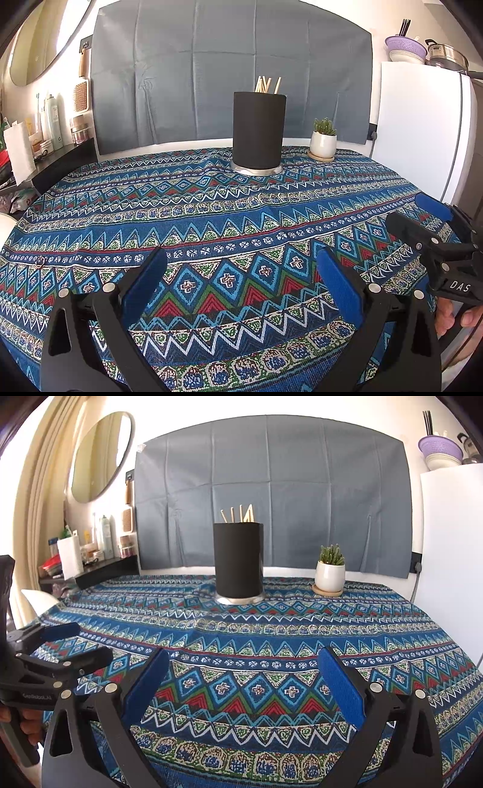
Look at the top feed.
Does the small potted cactus near (324, 141) appear closer to the camera than the black cylindrical utensil holder near (258, 132) in this picture? -> Nope
Going by depth from the camera, is the patterned tablecloth near (210, 217) the nearer one relative to the point at (189, 154)? -> Yep
how far apart the black cylindrical utensil holder near (258, 132) and the patterned tablecloth near (210, 217)
Measure in inches. Round it. -> Roughly 7 inches
What's the distance from my viewpoint to the point at (199, 260) in inches? Round it. -> Roughly 7 inches
Tell me the distance from the viewpoint to the point at (331, 185). Measure in inches. Round it. -> Roughly 13 inches
How distant is the small potted cactus near (324, 141) from the point at (199, 260) in inches? Round it. -> Roughly 17 inches
How much more depth does the point at (198, 150) have than the point at (147, 285) in inches? Round it. -> Roughly 17 inches
